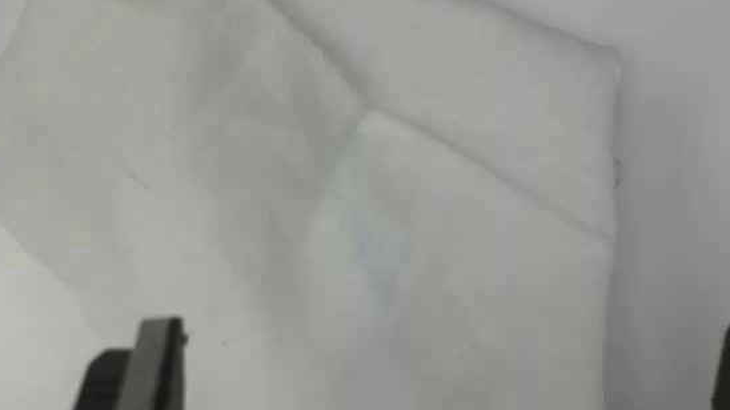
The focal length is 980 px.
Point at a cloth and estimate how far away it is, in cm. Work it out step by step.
Position in the image: (293, 140)
Edge pixels: (2, 56), (602, 359)
Apparent size = √((602 − 2)² + (359 − 56)²) = 672 px
Physical size ≈ 21.1 cm
Distance = focal length × physical size ÷ apparent size = 980 × 21.1 ÷ 672 = 30.8 cm
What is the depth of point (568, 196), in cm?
31.1
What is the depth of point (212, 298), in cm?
30.2
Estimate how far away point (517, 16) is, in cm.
31.8
